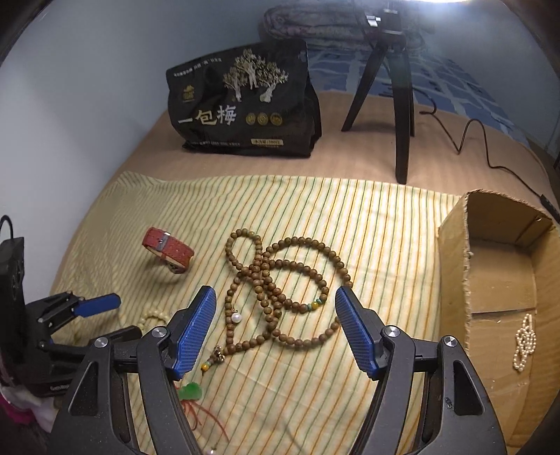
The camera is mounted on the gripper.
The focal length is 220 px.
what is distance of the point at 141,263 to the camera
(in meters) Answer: 0.228 meters from the camera.
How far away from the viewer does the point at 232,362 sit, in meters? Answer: Close to 0.154 meters.
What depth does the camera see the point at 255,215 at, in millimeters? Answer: Maybe 229 millimeters.
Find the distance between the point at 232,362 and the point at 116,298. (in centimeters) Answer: It comes to 14.7 centimeters.
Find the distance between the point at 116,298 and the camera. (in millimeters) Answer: The depth is 183 millimeters.
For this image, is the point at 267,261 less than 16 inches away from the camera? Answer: yes
